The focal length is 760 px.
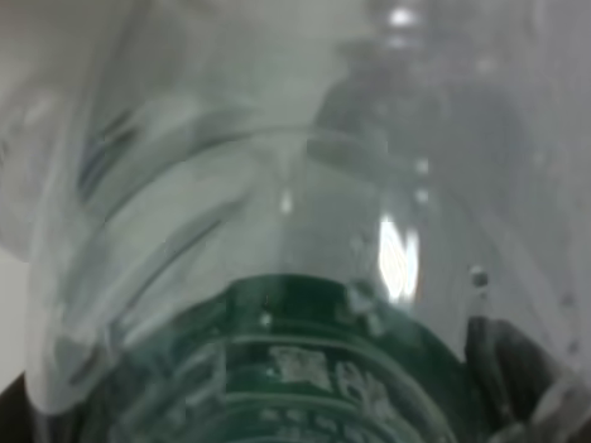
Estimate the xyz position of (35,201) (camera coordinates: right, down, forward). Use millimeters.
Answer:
(-80, -6, 233)

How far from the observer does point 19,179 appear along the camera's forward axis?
0.23m

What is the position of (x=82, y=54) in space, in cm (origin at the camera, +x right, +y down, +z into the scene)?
(-6.6, -5.2, 23.5)

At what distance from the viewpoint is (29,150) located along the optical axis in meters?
0.23

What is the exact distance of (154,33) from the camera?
0.25 metres

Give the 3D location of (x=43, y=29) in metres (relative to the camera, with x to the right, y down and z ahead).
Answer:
(-0.074, -0.056, 0.221)

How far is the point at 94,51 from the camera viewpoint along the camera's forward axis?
23.8 cm

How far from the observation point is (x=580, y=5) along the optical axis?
30.3 cm

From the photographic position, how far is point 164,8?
25.3 cm

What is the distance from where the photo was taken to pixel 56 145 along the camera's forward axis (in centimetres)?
23.5

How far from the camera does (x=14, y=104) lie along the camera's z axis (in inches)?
8.64

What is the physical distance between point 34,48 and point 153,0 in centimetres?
4.8

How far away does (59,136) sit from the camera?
0.772ft

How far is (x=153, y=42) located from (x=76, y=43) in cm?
2.9

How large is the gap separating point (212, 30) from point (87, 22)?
45mm
